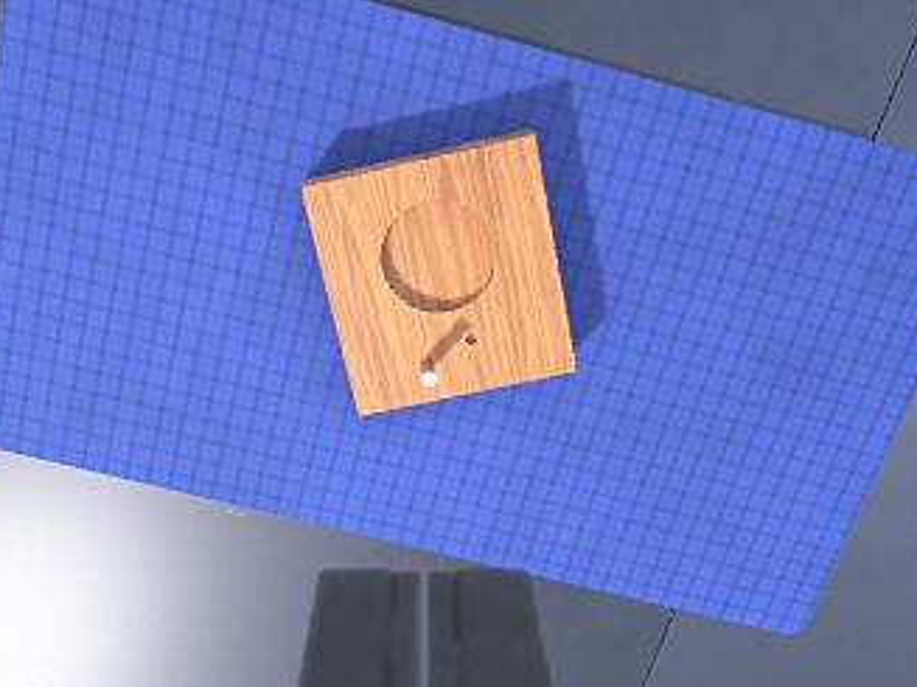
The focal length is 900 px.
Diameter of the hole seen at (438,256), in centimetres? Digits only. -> 4.6
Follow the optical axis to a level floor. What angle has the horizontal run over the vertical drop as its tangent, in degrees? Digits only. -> 18
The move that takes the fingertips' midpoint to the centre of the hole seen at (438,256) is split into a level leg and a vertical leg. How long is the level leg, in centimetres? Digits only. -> 2.0
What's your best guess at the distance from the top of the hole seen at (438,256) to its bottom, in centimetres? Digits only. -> 0.5
